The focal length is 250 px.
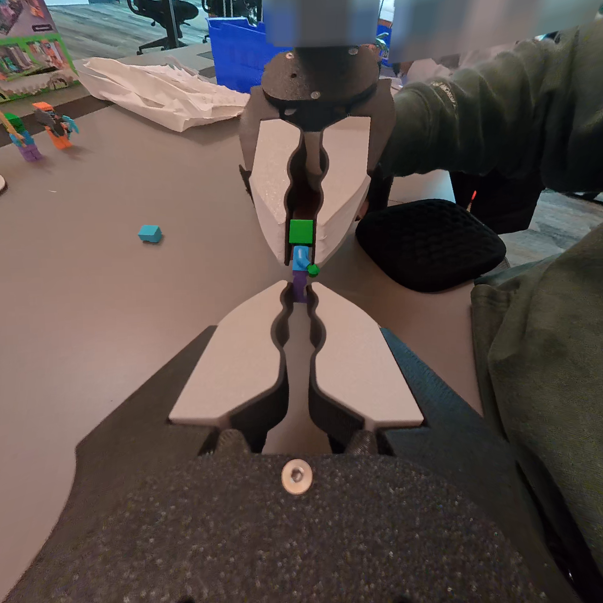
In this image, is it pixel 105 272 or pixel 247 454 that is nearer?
pixel 247 454

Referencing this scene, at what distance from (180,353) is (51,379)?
0.477 feet

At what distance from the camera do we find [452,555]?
0.131 feet

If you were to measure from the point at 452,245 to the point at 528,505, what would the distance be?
231mm

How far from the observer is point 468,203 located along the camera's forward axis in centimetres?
84.7

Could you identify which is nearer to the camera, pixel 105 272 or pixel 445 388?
pixel 445 388

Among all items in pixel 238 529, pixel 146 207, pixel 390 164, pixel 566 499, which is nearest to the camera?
pixel 238 529

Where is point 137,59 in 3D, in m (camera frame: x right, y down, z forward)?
(-0.381, -0.563, 0.592)

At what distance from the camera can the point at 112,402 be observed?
0.157m

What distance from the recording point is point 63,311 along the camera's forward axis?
0.614 ft

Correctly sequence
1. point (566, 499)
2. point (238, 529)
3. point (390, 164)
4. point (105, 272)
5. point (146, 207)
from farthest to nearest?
point (146, 207)
point (390, 164)
point (105, 272)
point (566, 499)
point (238, 529)

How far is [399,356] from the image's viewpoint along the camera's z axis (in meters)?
0.082

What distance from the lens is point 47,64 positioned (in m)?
0.382

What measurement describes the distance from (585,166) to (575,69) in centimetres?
8.5

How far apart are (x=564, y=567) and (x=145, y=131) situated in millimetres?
588

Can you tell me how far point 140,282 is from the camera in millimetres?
214

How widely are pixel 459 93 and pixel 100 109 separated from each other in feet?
1.622

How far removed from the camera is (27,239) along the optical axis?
0.222 m

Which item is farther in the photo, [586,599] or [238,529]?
[586,599]

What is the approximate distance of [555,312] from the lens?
0.168m

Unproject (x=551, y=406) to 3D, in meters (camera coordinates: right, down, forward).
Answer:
(0.137, 0.057, 0.138)

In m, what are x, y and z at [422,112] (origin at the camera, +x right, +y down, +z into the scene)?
(0.111, -0.172, 0.231)

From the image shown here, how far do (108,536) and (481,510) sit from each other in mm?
66
